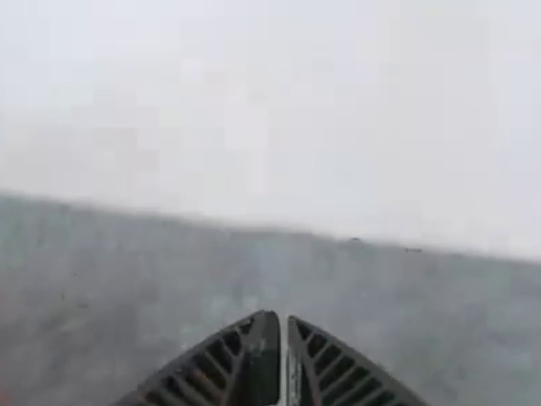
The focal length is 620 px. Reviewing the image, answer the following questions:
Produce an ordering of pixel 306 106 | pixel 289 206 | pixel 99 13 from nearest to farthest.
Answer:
pixel 99 13 → pixel 306 106 → pixel 289 206

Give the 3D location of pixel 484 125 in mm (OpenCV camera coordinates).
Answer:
(138, -50, 389)

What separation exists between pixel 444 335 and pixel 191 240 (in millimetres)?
178

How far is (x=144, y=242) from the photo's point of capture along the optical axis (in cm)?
40.4

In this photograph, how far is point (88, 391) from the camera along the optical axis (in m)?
0.342

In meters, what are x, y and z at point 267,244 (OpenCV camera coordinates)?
(-0.002, 0.028, 0.418)

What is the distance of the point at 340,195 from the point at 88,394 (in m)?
0.209

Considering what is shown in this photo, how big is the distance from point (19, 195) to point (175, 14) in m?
0.163

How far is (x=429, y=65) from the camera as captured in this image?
356 mm

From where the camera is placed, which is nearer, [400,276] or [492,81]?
[492,81]

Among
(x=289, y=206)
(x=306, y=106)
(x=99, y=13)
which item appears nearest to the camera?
(x=99, y=13)

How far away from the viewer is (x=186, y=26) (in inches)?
13.63

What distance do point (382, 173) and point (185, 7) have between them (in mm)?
172

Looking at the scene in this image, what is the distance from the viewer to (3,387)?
1.108 ft

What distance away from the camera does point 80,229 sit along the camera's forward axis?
40.4cm

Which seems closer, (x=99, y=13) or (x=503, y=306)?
(x=99, y=13)

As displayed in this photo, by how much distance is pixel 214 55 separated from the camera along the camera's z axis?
1.180ft

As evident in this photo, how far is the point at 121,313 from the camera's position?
0.372 metres

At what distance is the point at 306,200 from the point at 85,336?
0.171 m

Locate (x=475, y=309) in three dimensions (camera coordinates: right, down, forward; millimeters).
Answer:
(141, 73, 412)

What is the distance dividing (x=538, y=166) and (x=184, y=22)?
252mm

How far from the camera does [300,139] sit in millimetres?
405

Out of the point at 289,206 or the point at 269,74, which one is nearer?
the point at 269,74
